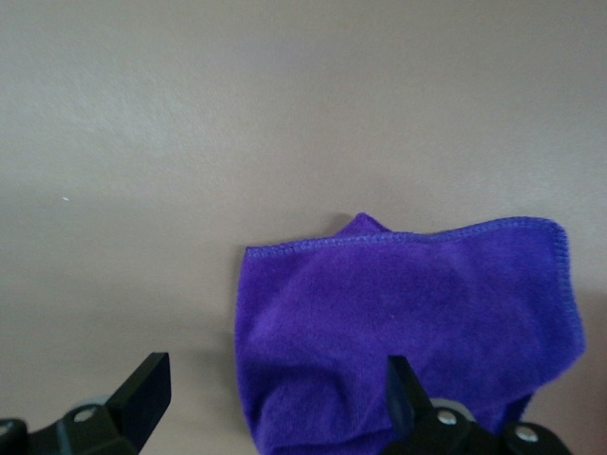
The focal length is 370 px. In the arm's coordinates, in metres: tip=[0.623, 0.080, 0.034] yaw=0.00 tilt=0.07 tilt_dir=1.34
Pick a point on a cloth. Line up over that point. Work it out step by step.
Cloth: at (472, 300)
Spot straight below the gripper: (283, 344)
Gap right in the image ≈ 0.099 m
Gap up in the image ≈ 0.020 m
Image right, in the arm's axes = (cos(yaw), sin(yaw)) = (cos(0.00), sin(0.00)) = (1.000, 0.000)
Image up, in the arm's axes = (-sin(yaw), cos(yaw)) = (0.000, 1.000)
Move = gap right × image right + gap up × image up = 0.099 × (1.000, 0.000) + 0.020 × (0.000, 1.000) = (0.099, 0.020) m
Target = tip + move = (0.623, 0.080) + (0.099, 0.020) = (0.722, 0.100) m
Length of the move = √(0.099² + 0.020²) = 0.101 m
Lined up already (within 0.02 m)? 0.101 ≥ 0.02, so no
